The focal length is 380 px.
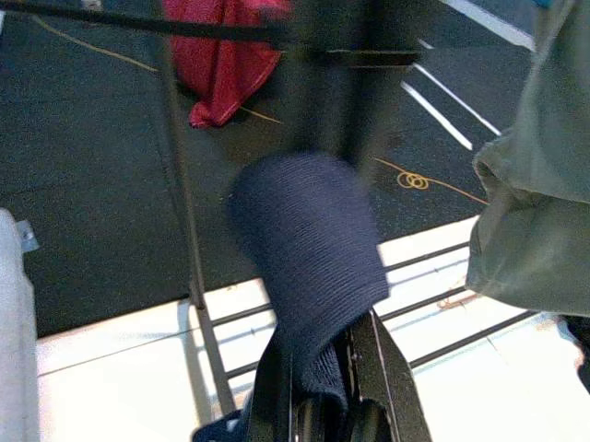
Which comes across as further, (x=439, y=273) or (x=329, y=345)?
(x=439, y=273)

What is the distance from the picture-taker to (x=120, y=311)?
2.816ft

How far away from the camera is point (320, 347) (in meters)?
0.072

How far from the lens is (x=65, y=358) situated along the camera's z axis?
2.557ft

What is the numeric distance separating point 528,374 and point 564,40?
0.915 meters

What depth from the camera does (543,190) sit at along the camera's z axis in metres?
0.298

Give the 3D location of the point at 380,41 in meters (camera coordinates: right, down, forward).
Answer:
(0.020, -0.044, 0.090)

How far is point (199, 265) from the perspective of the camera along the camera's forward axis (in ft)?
2.306

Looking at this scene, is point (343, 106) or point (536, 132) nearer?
point (343, 106)

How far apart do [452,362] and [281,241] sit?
38.13 inches

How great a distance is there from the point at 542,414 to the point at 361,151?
1.043 m

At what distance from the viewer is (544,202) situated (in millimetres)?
329

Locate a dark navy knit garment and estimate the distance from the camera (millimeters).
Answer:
(310, 249), 75 millimeters

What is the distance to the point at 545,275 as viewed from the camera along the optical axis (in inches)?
13.46

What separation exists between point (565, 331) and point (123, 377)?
44.23 inches

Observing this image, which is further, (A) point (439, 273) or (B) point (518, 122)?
(A) point (439, 273)

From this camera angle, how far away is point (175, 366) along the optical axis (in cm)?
80.6

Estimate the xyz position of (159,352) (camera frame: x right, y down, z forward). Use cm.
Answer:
(-30.6, 29.0, 82.0)
